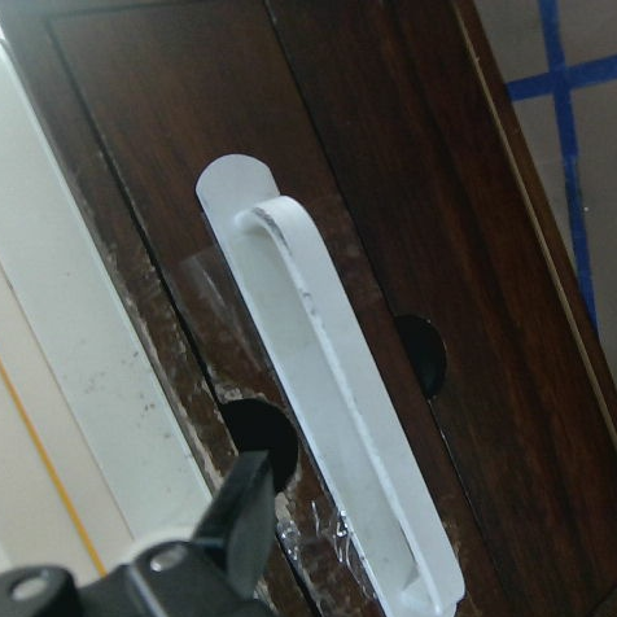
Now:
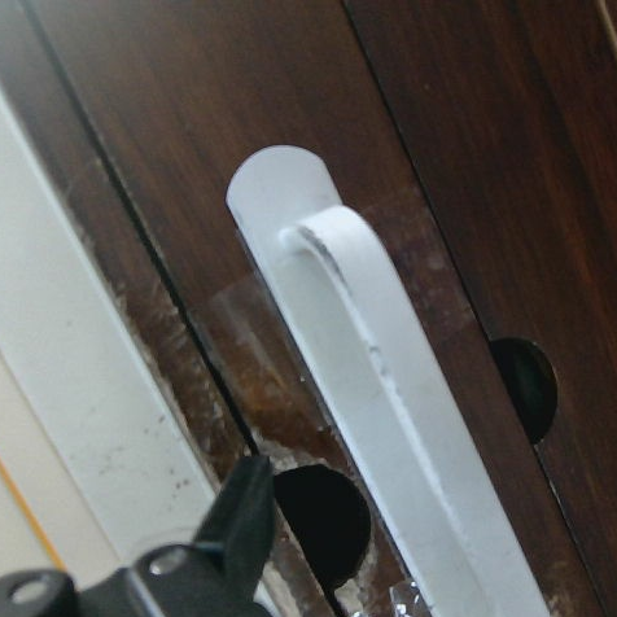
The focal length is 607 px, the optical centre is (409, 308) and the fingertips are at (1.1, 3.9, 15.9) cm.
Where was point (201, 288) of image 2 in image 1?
[173, 254]
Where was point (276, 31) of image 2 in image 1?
[237, 73]
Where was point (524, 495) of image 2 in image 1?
[420, 438]
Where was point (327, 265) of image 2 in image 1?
[273, 233]
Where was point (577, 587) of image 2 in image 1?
[462, 518]
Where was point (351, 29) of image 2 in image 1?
[292, 76]
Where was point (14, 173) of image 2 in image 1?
[36, 157]
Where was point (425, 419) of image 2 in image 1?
[348, 359]
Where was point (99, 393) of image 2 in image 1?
[88, 329]
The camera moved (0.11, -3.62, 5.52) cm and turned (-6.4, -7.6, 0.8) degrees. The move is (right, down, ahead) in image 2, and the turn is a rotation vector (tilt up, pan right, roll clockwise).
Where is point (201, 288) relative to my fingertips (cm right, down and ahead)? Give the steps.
Same point in image 1: (173, 254)
Lens distortion: small
Without the rotation = (173, 254) rotated by (6.4, 7.6, -0.8) degrees = (258, 191)
Disparity in y = 191 - 288 = -97 px
Pixels from centre = 191 - 308 = -117 px
Depth = (focal length * move down - pixels from centre * move ahead) / disparity = (607 * (-3.62) - (-117) * 5.52) / (-97) = (-2197.34 - (-645.84)) / (-97) = -1551.5 / (-97) = 16.0 cm
Right of the camera = (x - centre x) * depth / focal length = (201 - 409) * 16.0 / 607 = -5.5 cm
Down from the camera = (y - centre y) * depth / focal length = (288 - 308) * 16.0 / 607 = -0.5 cm
From the fingertips = (right, down, depth) - fingertips = (-5.5, -0.5, 16.0) - (1.1, 3.9, 15.9) = (-6.6, -4.4, 0.1) cm
Would the fingertips close on that exact spot? no
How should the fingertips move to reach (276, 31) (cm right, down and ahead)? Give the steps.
Same point in image 1: (237, 73)
Lens distortion: small
Without the rotation = (237, 73) rotated by (6.4, 7.6, -0.8) degrees = (311, 1)
Disparity in x = 311 - 276 = 35 px
Pixels from centre = 311 - 409 = -98 px
Depth = (focal length * move right - pixels from centre * move ahead) / disparity = (607 * 0.11 - (-98) * 5.52) / 35 = (66.77 - (-540.96)) / 35 = 607.73 / 35 = 17.4 cm
Right of the camera = (x - centre x) * depth / focal length = (276 - 409) * 17.4 / 607 = -3.8 cm
Down from the camera = (y - centre y) * depth / focal length = (31 - 308) * 17.4 / 607 = -7.9 cm
From the fingertips = (right, down, depth) - fingertips = (-3.8, -7.9, 17.4) - (1.1, 3.9, 15.9) = (-4.9, -11.8, 1.5) cm
Would the fingertips close on that exact spot? no
